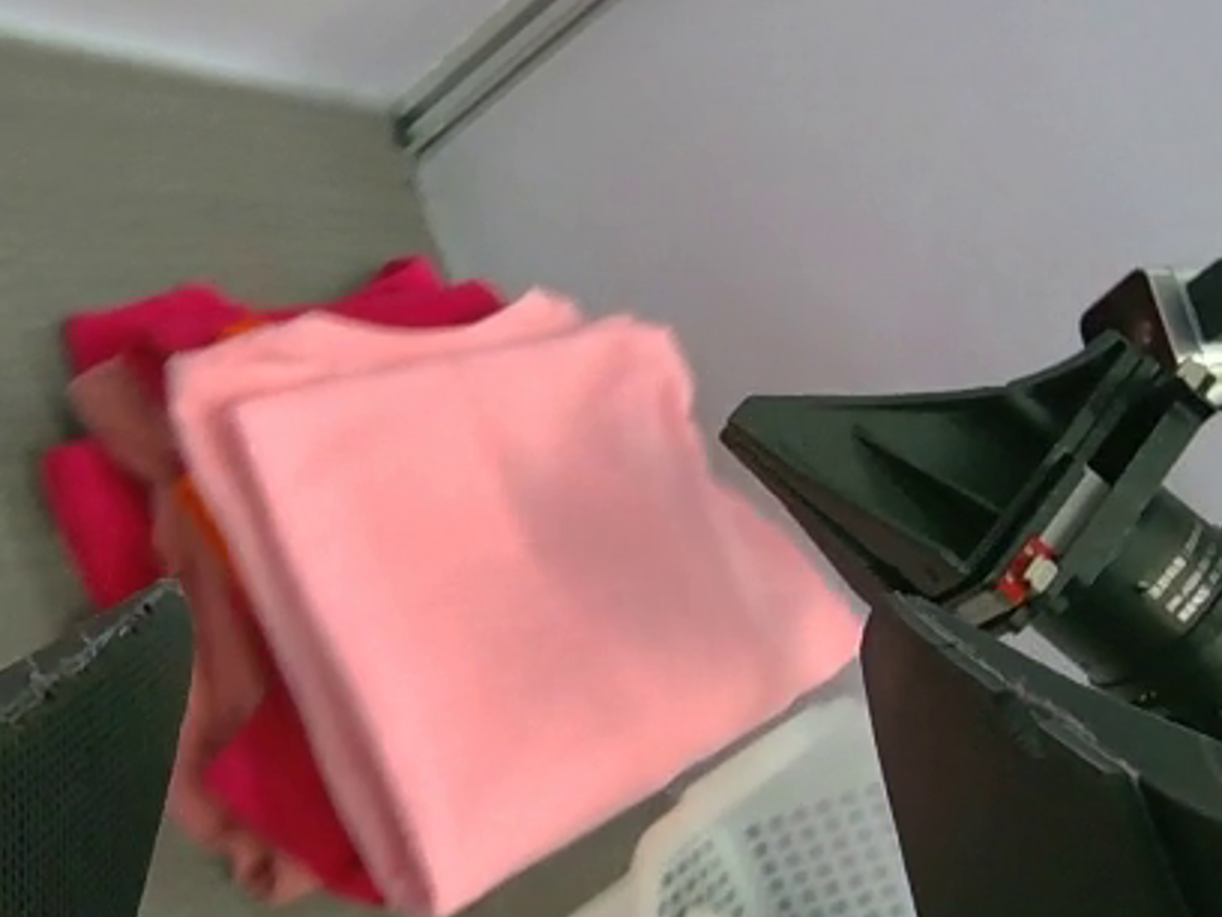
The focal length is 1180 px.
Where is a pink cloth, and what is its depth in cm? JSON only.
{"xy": [519, 606], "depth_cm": 41.0}
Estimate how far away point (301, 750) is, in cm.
41.2
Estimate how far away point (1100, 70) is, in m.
0.53
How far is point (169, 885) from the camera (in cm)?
40.3
